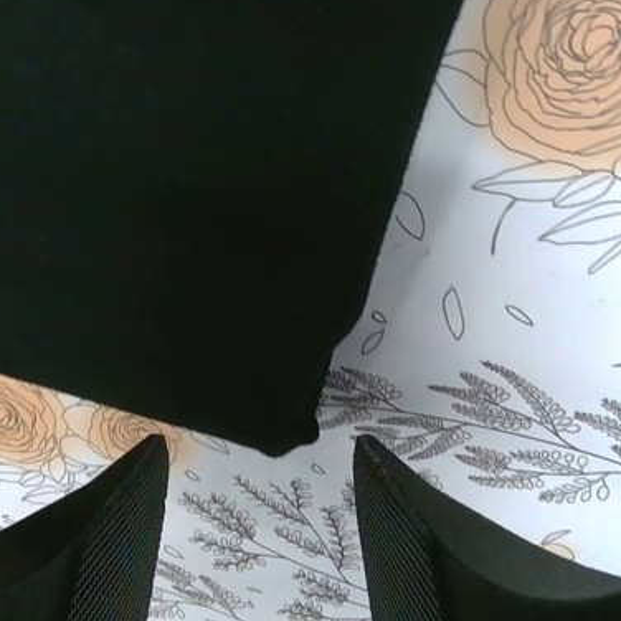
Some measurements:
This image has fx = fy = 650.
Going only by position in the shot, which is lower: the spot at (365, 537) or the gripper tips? The spot at (365, 537) is lower in the shot.
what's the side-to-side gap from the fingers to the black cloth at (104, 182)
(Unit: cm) Just about 3.3 cm to the left.
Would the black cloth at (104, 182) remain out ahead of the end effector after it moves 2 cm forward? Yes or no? Yes.
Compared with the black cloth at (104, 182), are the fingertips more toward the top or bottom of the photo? The fingertips are closer to the bottom edge than the black cloth at (104, 182).
